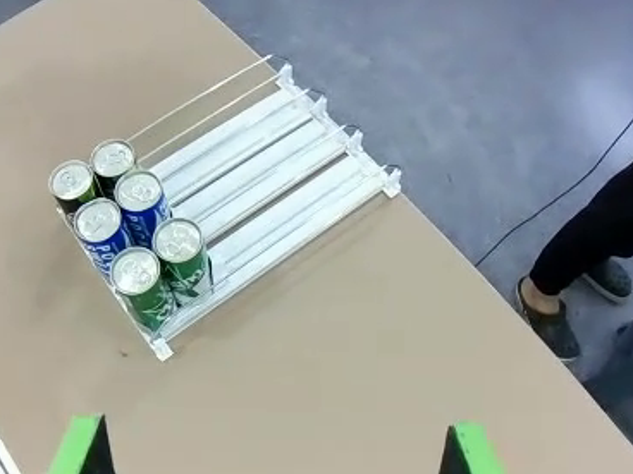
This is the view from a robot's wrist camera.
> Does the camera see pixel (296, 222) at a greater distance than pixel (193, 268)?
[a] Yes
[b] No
a
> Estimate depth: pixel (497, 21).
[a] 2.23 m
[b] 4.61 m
a
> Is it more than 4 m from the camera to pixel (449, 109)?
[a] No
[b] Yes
a
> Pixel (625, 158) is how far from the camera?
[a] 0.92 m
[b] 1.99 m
b
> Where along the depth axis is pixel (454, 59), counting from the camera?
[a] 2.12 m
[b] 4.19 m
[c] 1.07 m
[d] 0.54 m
a
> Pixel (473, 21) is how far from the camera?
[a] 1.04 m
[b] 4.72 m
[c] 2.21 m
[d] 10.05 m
c
